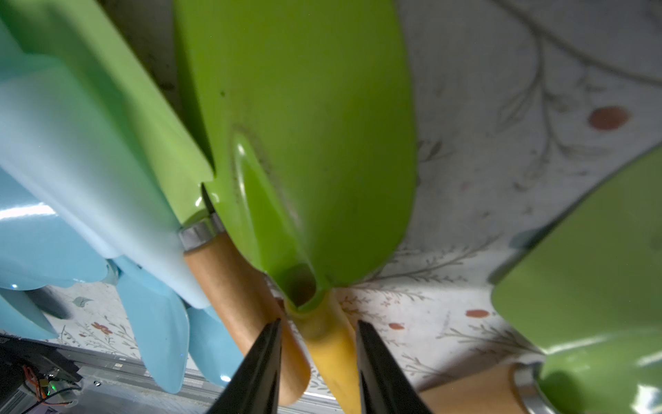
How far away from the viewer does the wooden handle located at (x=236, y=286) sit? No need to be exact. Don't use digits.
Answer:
three inches
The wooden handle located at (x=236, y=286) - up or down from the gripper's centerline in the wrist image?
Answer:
up
